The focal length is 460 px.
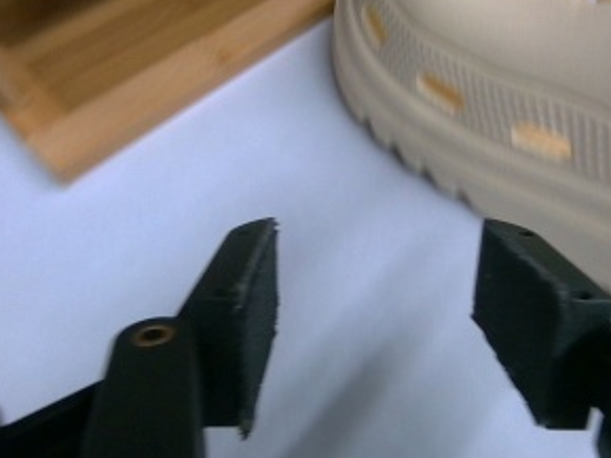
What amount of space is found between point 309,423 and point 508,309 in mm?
76

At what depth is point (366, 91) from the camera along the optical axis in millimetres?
170

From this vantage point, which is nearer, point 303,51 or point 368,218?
point 368,218

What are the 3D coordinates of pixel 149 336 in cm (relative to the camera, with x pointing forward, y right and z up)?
(6.9, -2.3, -1.6)

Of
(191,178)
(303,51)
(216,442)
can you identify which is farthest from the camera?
(303,51)

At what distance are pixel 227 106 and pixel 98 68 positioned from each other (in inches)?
2.25

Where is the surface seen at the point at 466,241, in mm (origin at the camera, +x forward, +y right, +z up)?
(163, 58, -5)

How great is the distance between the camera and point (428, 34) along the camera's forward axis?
0.465 ft

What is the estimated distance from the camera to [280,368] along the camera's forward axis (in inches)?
5.68

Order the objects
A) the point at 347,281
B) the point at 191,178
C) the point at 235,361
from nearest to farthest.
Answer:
the point at 235,361
the point at 347,281
the point at 191,178

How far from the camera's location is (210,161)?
7.13 inches

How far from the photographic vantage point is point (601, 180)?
0.413 ft

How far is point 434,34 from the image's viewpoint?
14.0 centimetres

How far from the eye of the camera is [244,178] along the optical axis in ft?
0.58

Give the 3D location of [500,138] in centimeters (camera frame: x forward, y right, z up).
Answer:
(14.1, 6.2, 2.9)

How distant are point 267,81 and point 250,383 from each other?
153 millimetres

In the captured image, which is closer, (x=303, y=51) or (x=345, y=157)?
(x=345, y=157)

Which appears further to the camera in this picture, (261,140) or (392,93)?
(261,140)

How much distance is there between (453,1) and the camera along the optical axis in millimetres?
136

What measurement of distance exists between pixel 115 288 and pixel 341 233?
0.08 metres

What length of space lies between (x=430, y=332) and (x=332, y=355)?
0.107ft

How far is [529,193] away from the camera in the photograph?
0.14 meters

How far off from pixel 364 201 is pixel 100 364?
0.10 meters
